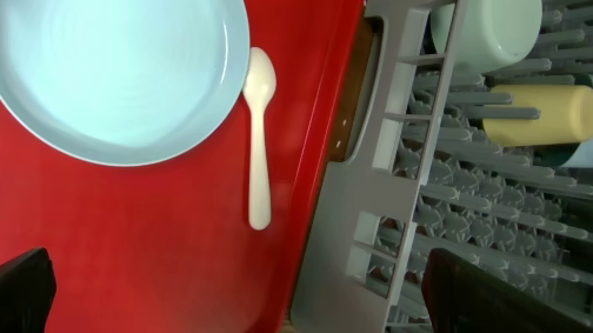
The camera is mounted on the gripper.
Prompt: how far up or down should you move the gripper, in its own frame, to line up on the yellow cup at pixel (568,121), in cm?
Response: Down: 8.1 centimeters.

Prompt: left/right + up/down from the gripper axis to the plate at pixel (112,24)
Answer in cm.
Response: Left: 9.4 centimeters, up: 2.2 centimeters.

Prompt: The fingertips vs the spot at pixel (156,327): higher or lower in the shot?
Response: Higher.

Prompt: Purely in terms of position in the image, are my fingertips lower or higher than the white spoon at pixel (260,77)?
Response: Lower.

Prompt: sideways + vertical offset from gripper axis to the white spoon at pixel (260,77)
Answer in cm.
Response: Right: 1.6 centimeters, down: 2.8 centimeters.

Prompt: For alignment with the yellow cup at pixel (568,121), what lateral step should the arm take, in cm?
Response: Right: 32.2 centimeters.

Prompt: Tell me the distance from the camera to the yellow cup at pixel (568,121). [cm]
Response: 37.1 centimeters.

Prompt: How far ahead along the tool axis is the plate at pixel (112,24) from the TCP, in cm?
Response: 21.2 centimeters.

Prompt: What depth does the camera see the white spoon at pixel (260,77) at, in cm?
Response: 32.5 centimeters.

